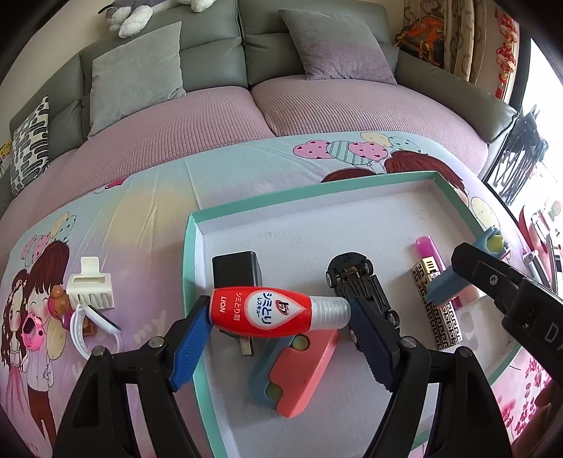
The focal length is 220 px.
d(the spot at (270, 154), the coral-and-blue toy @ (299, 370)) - 26.4cm
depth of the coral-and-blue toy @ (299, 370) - 11.6cm
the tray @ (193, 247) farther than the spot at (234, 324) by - 7.5cm
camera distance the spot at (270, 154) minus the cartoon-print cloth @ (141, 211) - 5.4cm
